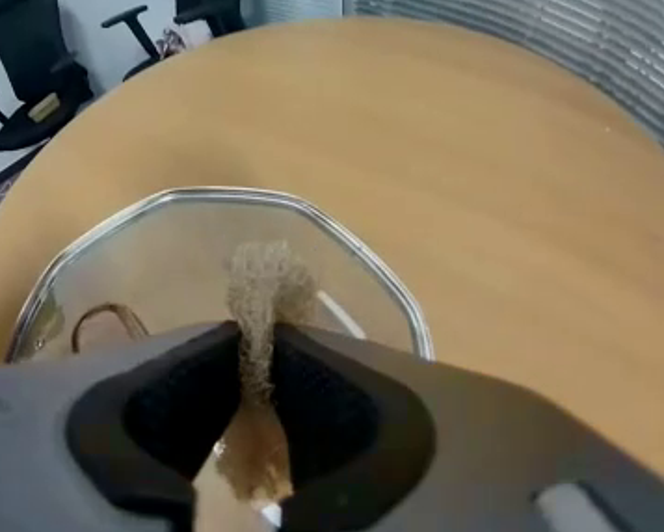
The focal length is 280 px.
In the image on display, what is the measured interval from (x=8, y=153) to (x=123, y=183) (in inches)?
81.98

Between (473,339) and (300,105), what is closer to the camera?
(473,339)

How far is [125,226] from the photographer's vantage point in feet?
0.68

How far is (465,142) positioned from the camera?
28.7 cm

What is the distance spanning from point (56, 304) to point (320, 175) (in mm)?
260

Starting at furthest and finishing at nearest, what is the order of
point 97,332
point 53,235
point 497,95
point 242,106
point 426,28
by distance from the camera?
point 426,28
point 497,95
point 242,106
point 53,235
point 97,332

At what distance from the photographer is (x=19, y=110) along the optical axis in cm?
76.4

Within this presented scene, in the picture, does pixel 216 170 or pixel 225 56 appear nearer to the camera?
pixel 216 170

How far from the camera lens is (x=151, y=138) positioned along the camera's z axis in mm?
266

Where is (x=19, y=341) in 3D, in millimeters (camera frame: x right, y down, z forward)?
(-239, 84, 148)

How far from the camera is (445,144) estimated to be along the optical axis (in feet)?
0.93

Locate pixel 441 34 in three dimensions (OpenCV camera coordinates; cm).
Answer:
(25.2, -43.9, 44.7)

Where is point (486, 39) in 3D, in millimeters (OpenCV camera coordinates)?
(353, -429, 450)

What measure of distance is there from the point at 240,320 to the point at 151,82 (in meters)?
0.46

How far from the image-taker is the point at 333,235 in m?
0.22

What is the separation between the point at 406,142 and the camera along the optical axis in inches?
11.02

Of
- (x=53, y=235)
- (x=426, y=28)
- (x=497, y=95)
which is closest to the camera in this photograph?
(x=53, y=235)

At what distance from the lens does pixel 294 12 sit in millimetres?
821

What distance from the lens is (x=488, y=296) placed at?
0.21 m

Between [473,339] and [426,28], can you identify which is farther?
[426,28]

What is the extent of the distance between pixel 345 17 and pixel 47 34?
62.68 inches

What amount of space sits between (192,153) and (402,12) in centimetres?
74.8

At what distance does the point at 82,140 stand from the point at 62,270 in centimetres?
22.0
